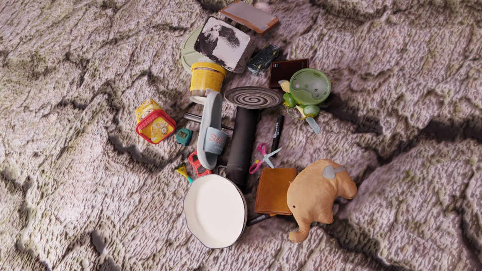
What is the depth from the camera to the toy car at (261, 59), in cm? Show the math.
Edges: (249, 71), (277, 46)
Actual span across the view ≈ 12.1 cm
Apparent span = √((277 − 249)² + (71 − 46)²) = 38 px
Focal length ≈ 380 px
Depth = focal length × actual span / apparent span = 380 × 12.1 / 38 = 121.0 cm
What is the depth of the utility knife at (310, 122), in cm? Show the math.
Edges: (281, 79), (317, 133)
Actual span across the view ≈ 19.2 cm
Apparent span = √((317 − 281)² + (133 − 79)²) = 65 px
Depth = focal length × actual span / apparent span = 380 × 19.2 / 65 = 112.2 cm
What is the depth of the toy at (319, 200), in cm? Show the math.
Edges: (346, 170), (288, 237)
Actual span across the view ≈ 22.6 cm
Apparent span = √((346 − 288)² + (237 − 170)²) = 89 px
Depth = focal length × actual span / apparent span = 380 × 22.6 / 89 = 96.5 cm
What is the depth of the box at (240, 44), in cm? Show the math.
Edges: (251, 5), (215, 63)
Actual span across the view ≈ 22.5 cm
Apparent span = √((251 − 215)² + (63 − 5)²) = 68 px
Depth = focal length × actual span / apparent span = 380 × 22.5 / 68 = 125.7 cm
